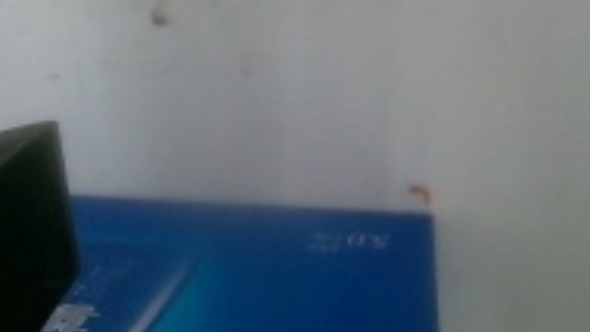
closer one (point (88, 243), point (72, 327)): point (72, 327)
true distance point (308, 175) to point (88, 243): 9.7 cm
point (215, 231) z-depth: 29.2 cm
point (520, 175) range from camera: 28.9 cm
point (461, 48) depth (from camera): 27.1 cm
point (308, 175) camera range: 30.4 cm
